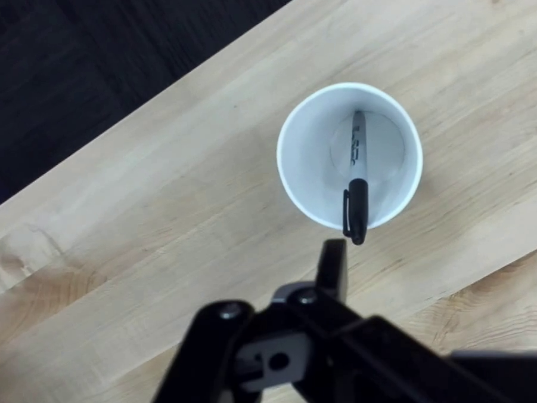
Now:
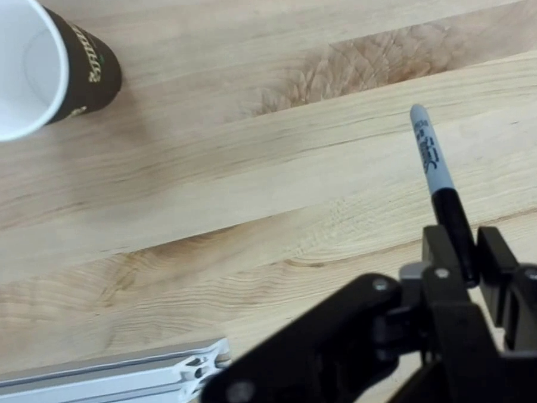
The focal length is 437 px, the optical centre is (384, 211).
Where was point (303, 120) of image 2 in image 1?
out of view
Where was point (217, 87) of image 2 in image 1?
[498, 117]
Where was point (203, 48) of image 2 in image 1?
[478, 84]
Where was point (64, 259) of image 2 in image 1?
[396, 314]
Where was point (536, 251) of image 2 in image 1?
out of view
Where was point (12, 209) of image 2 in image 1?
[348, 279]
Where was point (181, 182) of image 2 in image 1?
[483, 218]
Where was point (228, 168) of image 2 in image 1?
[524, 191]
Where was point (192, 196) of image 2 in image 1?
[496, 228]
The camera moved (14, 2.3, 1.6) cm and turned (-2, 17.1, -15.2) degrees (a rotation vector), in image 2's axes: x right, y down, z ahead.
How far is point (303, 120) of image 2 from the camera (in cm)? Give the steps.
Same point in image 1: out of view, so can't triangulate
Depth by eye: about 37.2 cm
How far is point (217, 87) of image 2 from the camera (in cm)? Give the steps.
Same point in image 1: (498, 117)
Lens distortion: small
With the camera's turn undone = (498, 117) rotated by (2, -17.1, 15.2) degrees = (389, 120)
Shift in x = 389 - 217 = 172 px
Pixels from centre = 389 - 384 = 5 px
Depth = (focal length * move right - pixels from centre * move ahead) / shift = (437 * 14 - 5 * 1.6) / 172 = (6118 - 8) / 172 = 6110 / 172 = 35.5 cm
